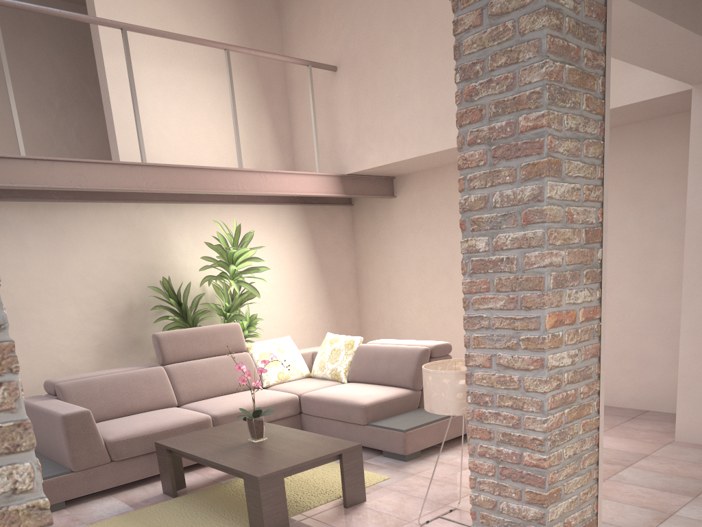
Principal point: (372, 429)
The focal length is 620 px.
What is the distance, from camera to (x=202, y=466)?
14.9ft

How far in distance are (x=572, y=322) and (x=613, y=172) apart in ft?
10.5

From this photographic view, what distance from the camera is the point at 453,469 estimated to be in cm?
407

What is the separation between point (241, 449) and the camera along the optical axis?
3614mm

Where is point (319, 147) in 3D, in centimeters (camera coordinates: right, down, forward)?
(-54, -289, 638)

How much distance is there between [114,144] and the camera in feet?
18.0

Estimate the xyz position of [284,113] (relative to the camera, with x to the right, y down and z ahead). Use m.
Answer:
(-0.93, -3.32, 6.54)

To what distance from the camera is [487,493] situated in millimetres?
2723

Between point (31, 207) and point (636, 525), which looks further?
point (31, 207)

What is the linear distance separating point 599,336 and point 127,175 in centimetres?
389

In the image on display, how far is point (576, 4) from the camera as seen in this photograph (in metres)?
2.17

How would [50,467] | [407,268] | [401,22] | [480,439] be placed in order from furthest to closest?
[407,268]
[401,22]
[50,467]
[480,439]

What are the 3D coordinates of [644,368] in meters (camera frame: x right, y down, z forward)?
(2.25, -0.51, 5.12)

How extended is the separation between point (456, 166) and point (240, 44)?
2.44 meters

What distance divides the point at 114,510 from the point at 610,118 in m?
4.36

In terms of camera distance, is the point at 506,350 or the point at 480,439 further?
the point at 480,439

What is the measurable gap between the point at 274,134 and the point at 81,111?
220cm

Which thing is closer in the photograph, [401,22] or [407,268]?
[401,22]

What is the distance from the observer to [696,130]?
149 inches

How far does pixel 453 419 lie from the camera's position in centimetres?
457

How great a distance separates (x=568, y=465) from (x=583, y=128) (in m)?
1.29

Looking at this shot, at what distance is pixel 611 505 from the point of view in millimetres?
3308

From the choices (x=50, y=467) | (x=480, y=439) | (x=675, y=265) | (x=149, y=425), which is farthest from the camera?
(x=675, y=265)
